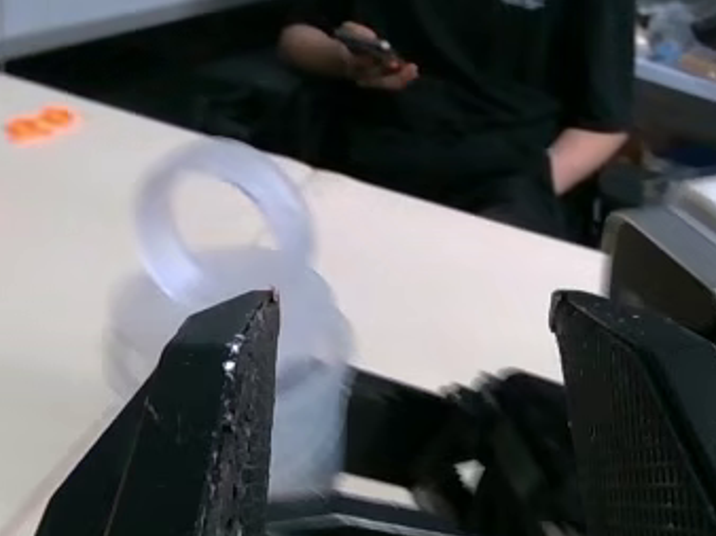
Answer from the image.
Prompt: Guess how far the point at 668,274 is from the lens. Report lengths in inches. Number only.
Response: 6.2

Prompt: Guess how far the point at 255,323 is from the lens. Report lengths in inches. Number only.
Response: 3.7

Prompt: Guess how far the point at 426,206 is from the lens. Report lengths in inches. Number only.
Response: 29.1

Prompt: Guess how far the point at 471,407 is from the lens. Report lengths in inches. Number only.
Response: 7.2

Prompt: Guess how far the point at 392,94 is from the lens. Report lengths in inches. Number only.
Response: 46.7

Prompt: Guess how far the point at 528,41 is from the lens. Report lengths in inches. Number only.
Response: 46.2

